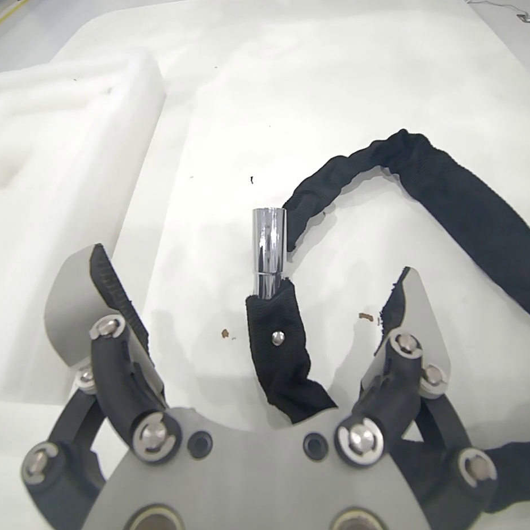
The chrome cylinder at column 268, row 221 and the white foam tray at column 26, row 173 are 19.6 centimetres apart.
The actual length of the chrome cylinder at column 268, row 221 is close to 4.7 centimetres.
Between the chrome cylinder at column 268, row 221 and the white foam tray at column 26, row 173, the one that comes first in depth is the chrome cylinder.
